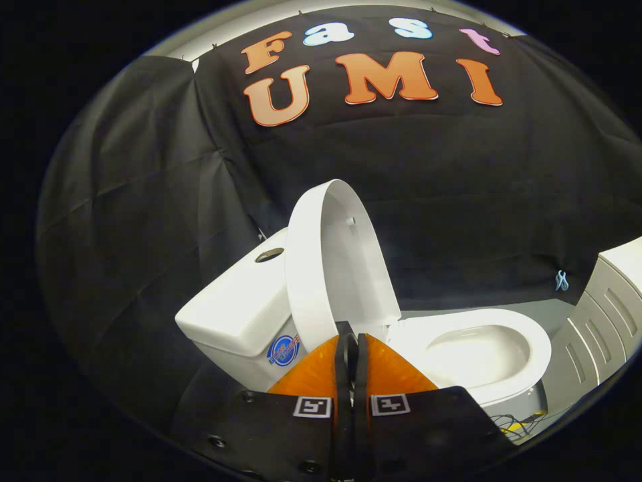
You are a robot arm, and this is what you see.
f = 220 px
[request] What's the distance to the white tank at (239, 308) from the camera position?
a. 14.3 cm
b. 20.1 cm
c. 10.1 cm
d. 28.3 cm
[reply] b.
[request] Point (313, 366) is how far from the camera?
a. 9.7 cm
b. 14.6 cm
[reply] a.
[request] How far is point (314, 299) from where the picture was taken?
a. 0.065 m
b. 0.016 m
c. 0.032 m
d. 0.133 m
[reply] d.
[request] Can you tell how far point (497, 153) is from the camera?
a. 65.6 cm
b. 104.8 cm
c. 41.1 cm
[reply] a.
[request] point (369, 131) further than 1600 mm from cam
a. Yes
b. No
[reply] b.
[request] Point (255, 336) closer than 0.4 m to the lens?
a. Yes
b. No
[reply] a.
